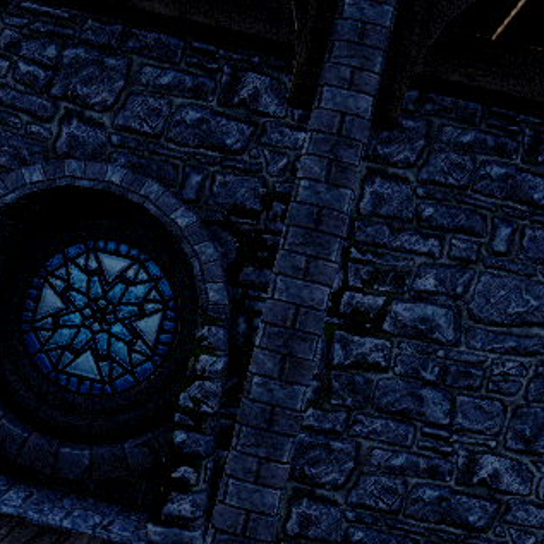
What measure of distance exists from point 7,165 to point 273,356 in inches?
178

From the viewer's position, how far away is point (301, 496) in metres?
5.92

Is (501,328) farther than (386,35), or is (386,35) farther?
(501,328)

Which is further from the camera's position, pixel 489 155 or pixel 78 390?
pixel 78 390

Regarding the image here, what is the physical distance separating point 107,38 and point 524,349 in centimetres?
589

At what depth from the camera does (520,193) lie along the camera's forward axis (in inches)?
244

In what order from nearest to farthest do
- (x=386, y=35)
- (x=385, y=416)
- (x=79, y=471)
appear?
1. (x=386, y=35)
2. (x=385, y=416)
3. (x=79, y=471)

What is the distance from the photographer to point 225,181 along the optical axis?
6.19 metres

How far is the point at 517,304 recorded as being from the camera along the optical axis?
6.09 meters

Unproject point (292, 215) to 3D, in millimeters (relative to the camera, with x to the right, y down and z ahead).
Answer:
(127, -352, 3359)

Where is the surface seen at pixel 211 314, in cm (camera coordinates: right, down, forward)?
(-65, 46, 597)

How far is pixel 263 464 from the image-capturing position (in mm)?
3240

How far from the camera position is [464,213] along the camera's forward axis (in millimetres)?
6173

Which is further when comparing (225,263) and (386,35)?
(225,263)

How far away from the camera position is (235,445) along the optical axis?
3.27m

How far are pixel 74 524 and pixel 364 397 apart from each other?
3435mm

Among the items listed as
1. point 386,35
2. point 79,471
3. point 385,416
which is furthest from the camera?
point 79,471

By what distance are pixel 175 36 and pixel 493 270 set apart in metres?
4.50

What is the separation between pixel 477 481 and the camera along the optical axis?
594cm

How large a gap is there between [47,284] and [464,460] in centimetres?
551

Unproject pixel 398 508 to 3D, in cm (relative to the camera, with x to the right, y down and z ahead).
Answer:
(135, 251, 591)

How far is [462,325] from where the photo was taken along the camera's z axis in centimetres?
607

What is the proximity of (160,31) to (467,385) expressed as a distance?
209 inches
